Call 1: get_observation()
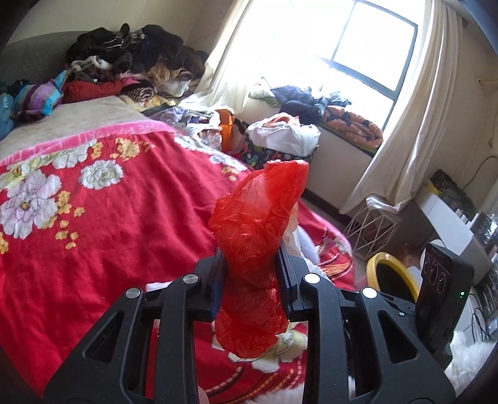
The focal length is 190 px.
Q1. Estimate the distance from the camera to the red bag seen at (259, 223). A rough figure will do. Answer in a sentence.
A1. The range from the camera to the red bag seen at (259, 223) is 0.1 m.

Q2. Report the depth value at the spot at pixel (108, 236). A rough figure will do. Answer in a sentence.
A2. From the viewpoint of this photo, the spot at pixel (108, 236) is 0.2 m away.

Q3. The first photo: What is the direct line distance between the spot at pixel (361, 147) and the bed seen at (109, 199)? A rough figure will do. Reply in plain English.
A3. Straight-line distance, the spot at pixel (361, 147) to the bed seen at (109, 199): 1.6 m.

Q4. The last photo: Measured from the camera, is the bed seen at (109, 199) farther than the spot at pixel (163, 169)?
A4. No

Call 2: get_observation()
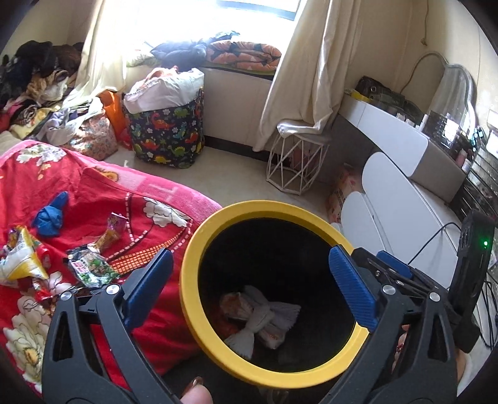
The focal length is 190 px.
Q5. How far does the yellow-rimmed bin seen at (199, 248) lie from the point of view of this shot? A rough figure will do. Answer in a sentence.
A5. The yellow-rimmed bin seen at (199, 248) lies at roughly 0.2 m from the camera.

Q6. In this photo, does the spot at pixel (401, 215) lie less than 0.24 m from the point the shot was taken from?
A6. No

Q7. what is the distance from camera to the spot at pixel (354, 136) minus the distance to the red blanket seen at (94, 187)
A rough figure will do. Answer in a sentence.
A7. The front-to-back separation from the red blanket seen at (94, 187) back to the spot at pixel (354, 136) is 1.0 m.

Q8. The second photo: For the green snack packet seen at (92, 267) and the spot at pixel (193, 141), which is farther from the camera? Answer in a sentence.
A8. Ranking the green snack packet seen at (92, 267) and the spot at pixel (193, 141) by depth, the farther comes out as the spot at pixel (193, 141).

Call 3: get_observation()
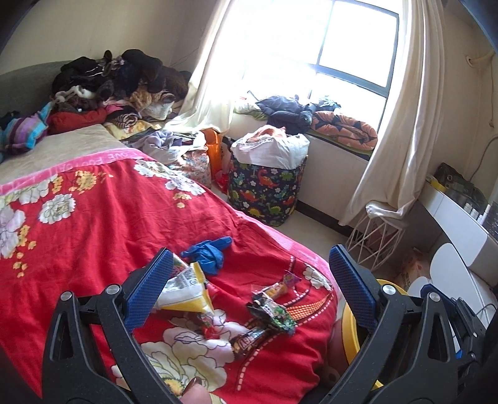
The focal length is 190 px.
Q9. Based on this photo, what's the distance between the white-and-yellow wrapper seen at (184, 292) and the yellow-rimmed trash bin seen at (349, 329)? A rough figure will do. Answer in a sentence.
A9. The distance of the white-and-yellow wrapper seen at (184, 292) from the yellow-rimmed trash bin seen at (349, 329) is about 0.2 m.

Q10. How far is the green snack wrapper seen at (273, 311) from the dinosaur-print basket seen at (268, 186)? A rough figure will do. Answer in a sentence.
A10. Between the green snack wrapper seen at (273, 311) and the dinosaur-print basket seen at (268, 186), the distance is 1.0 m.

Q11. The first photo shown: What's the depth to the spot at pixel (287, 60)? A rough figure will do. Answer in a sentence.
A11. Seen from the camera, the spot at pixel (287, 60) lies at a depth of 1.9 m.

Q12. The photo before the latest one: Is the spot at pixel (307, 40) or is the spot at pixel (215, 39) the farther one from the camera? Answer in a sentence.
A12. Of the spot at pixel (307, 40) and the spot at pixel (215, 39), the one sitting further away is the spot at pixel (215, 39).

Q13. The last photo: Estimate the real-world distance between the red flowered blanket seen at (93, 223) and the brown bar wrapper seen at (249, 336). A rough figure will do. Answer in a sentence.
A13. From the red flowered blanket seen at (93, 223) to the brown bar wrapper seen at (249, 336) it is 0.3 m.

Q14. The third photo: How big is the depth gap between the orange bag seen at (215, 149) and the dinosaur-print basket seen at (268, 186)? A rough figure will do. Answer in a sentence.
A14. The orange bag seen at (215, 149) is more remote from the camera than the dinosaur-print basket seen at (268, 186) by 0.3 m.

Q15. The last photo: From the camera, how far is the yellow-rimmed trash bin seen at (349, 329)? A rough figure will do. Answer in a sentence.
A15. The depth at the yellow-rimmed trash bin seen at (349, 329) is 0.2 m.

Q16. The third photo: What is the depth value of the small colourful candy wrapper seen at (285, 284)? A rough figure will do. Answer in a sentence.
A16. In camera coordinates, the small colourful candy wrapper seen at (285, 284) has a depth of 0.3 m.

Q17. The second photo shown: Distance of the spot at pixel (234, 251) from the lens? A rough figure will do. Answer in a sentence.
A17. Along the camera's viewing axis, the spot at pixel (234, 251) is 0.3 m out.

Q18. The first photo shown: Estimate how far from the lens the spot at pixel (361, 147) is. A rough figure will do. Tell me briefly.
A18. The spot at pixel (361, 147) sits 1.3 m from the camera.

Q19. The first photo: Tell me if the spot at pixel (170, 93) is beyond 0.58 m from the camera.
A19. Yes

